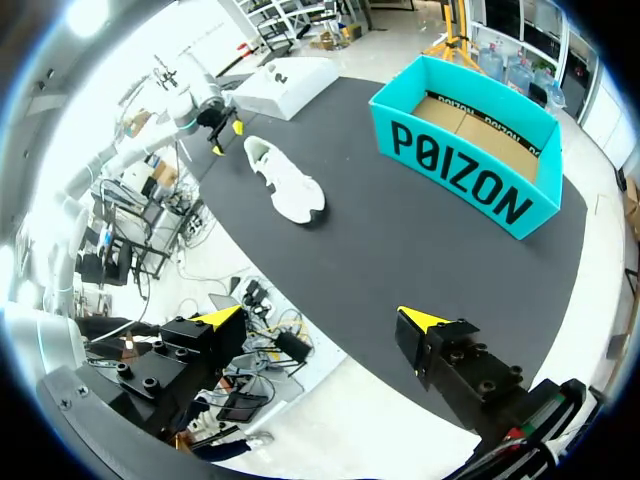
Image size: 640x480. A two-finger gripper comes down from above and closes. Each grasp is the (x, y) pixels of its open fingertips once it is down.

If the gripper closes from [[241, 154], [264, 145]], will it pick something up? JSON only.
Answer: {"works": false, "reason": "finger_hits_object"}

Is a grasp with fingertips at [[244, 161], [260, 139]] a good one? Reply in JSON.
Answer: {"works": false, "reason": "off_balance"}

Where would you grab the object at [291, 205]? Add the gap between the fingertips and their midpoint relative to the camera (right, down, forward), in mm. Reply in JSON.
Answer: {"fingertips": [[264, 180], [291, 156]], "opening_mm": 90, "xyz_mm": [-108, -166, 496]}

